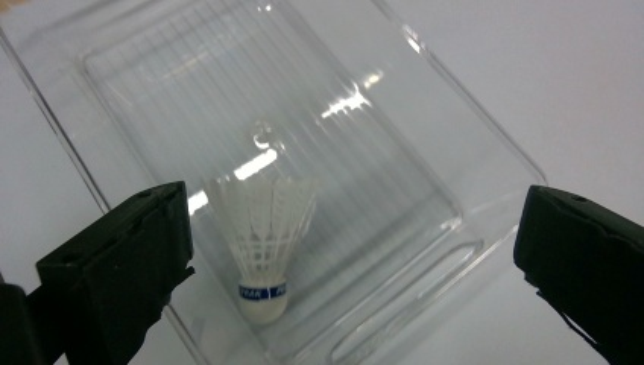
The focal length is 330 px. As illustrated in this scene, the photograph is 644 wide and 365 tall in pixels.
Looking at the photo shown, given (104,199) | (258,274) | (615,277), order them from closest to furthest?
(615,277) → (258,274) → (104,199)

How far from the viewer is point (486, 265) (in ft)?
0.678

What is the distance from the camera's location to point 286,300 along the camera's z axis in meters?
0.194

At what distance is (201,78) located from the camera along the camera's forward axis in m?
0.233

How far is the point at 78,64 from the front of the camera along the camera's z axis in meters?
0.234

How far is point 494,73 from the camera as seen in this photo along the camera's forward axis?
241 millimetres

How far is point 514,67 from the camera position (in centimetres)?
24.4

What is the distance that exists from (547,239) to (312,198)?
0.148 m

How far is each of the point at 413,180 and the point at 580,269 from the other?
151 mm

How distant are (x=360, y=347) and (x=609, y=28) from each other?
0.303 metres

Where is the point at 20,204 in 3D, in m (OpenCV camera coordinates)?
(-0.193, 0.014, 0.209)

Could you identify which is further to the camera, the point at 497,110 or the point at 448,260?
the point at 497,110

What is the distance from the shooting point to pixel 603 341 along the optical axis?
6.6cm

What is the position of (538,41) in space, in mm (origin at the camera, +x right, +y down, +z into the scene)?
(166, -108, 250)

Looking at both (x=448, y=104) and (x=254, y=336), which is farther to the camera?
(x=448, y=104)

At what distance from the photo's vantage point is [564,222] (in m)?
0.072

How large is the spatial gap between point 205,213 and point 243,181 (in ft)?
0.102
